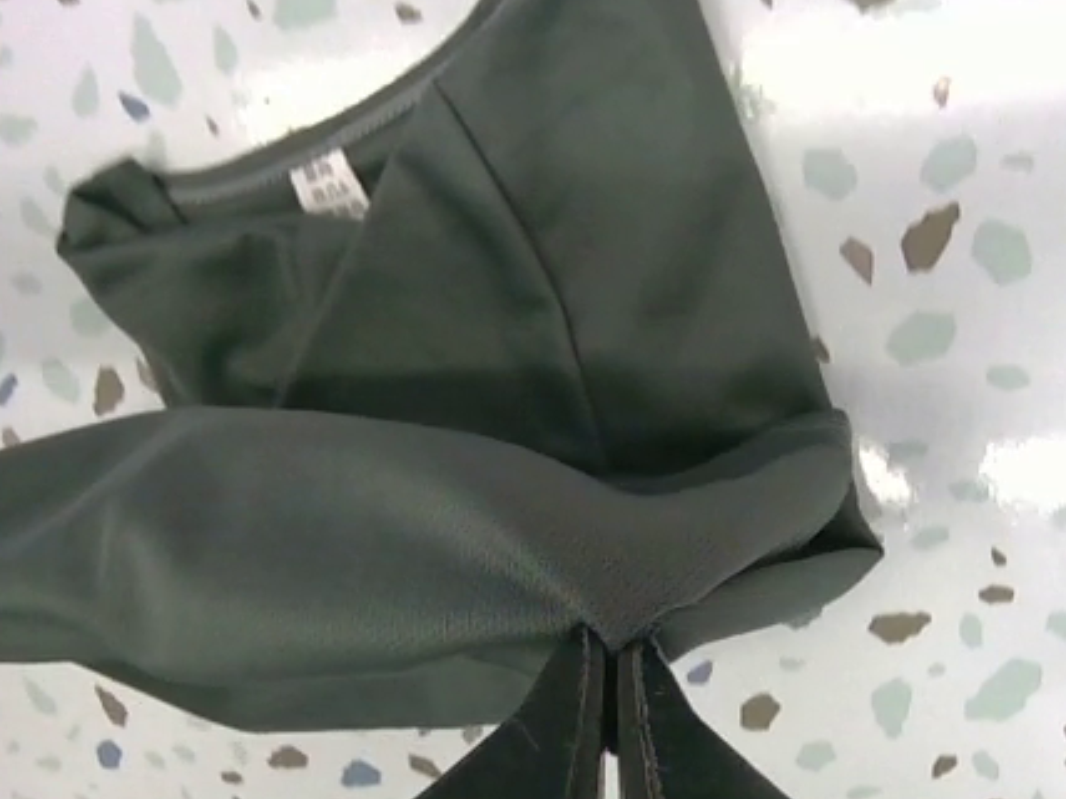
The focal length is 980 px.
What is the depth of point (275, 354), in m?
0.33
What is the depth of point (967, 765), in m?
0.33
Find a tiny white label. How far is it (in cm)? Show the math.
Location: (327, 185)
Endpoints: (313, 160), (340, 215)
Apparent span = sqrt((340 - 313)^2 + (215 - 160)^2) = 61 px
Actual span: about 1.9 cm
Depth = focal length * actual span / apparent span = 980 * 1.9 / 61 = 30.5 cm
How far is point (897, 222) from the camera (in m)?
0.27
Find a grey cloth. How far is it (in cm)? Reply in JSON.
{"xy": [504, 411], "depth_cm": 31.1}
